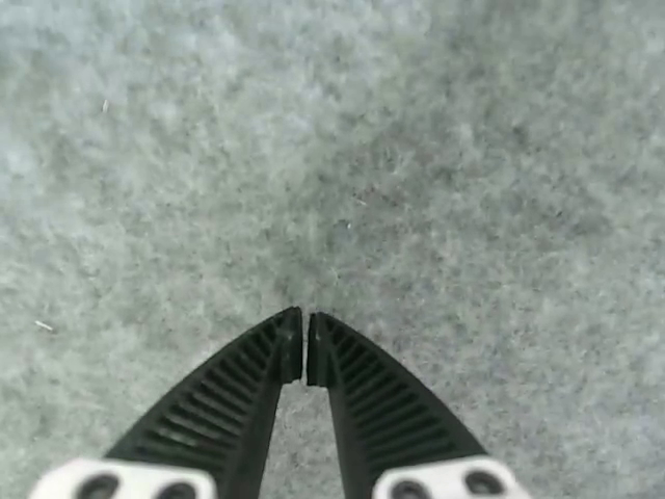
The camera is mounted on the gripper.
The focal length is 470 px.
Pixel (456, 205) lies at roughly twelve centimetres from the camera.
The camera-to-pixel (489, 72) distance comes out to eleven centimetres.
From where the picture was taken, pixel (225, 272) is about twelve centimetres away.
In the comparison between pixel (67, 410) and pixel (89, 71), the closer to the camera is pixel (89, 71).
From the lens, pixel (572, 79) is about eleven centimetres away.
